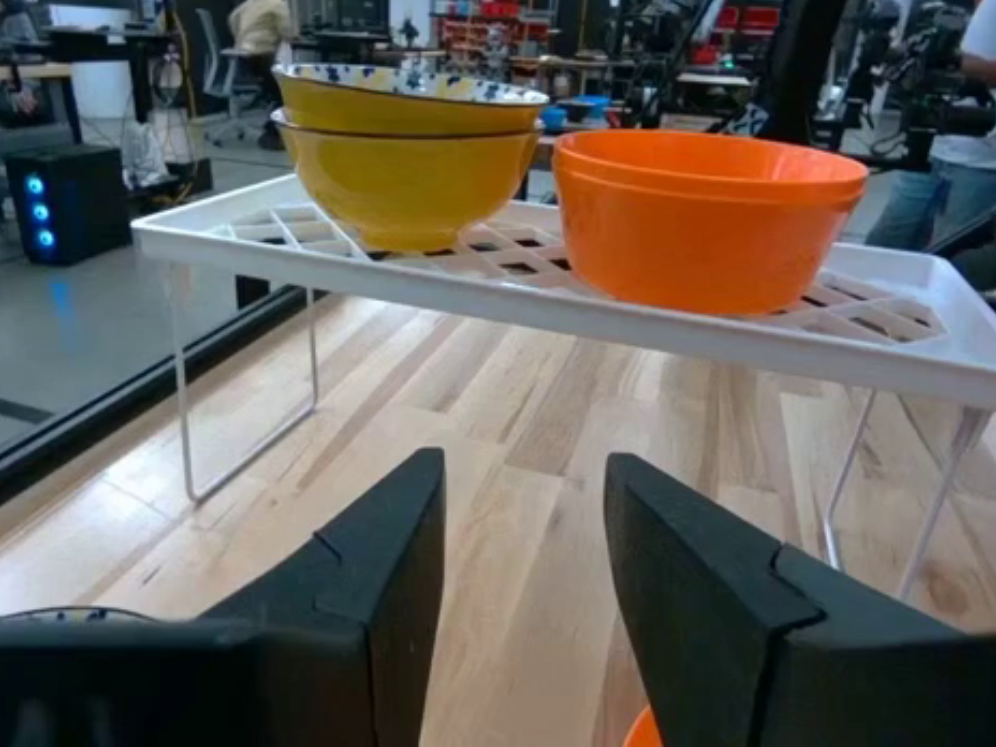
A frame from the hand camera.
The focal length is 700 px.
Q1. If x were measured rightward from the left edge, which of the patterned bowl at x=344, y=99 and the image centre would have the higher x, the object or the centre?
A1. the centre

Q2. Should a centred tool travel towards or away from the left side of the frame to grab the patterned bowl at x=344, y=99?
A2. towards

